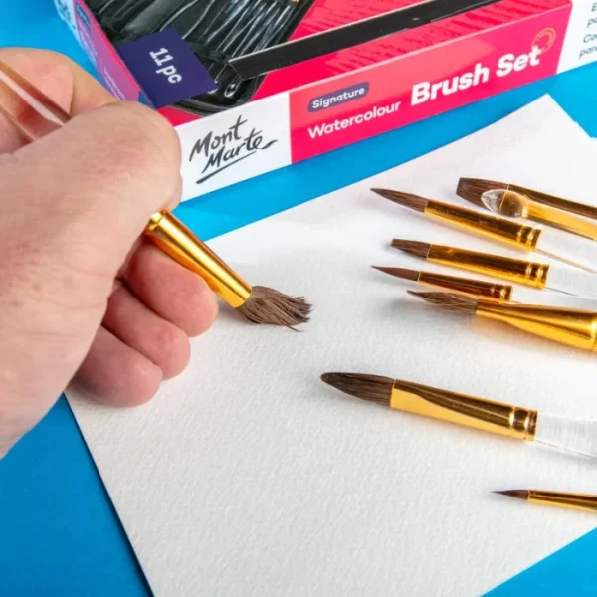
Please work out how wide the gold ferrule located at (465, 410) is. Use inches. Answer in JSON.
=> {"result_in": 0.3}
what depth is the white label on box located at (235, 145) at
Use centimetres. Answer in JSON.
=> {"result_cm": 42.1}
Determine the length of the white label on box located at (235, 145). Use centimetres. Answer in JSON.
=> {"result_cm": 4.1}
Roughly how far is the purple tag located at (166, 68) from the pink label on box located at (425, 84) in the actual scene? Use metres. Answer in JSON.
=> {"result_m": 0.092}
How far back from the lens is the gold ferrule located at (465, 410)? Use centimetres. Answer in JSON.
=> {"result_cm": 36.5}
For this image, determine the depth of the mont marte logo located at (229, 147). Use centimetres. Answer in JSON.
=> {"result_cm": 42.1}
